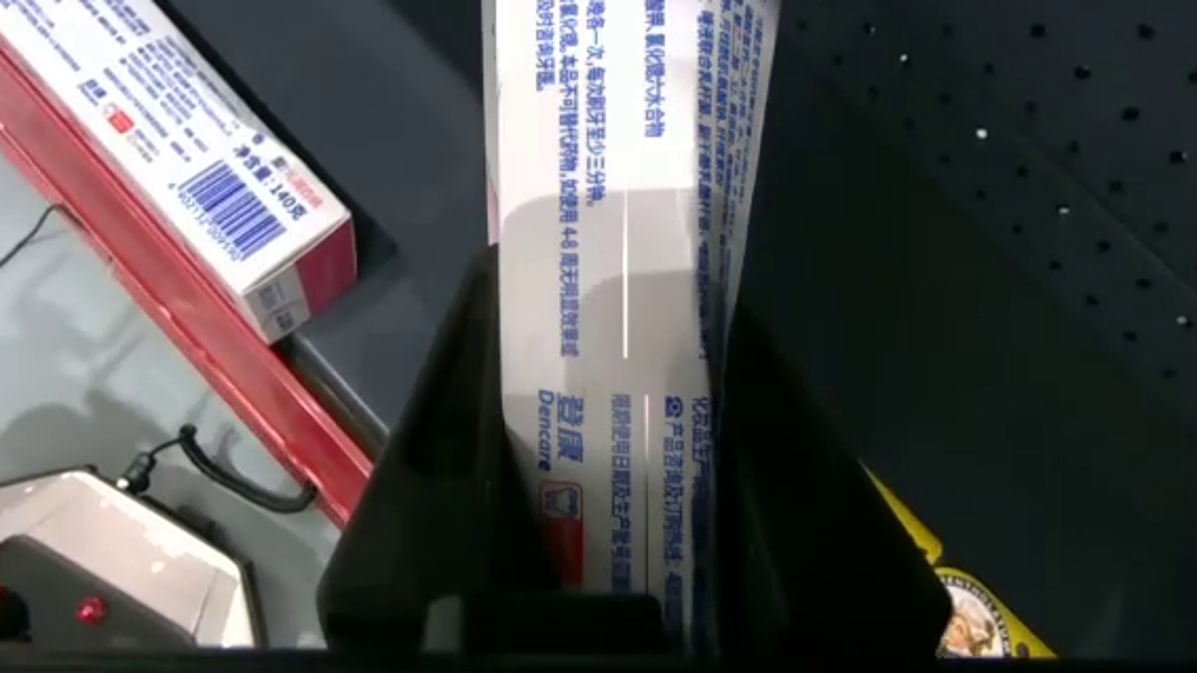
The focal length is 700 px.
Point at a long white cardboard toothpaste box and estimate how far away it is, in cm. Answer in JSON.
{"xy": [231, 188], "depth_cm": 21.7}
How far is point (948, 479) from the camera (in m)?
0.306
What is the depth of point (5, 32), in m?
0.222
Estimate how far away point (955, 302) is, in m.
0.339
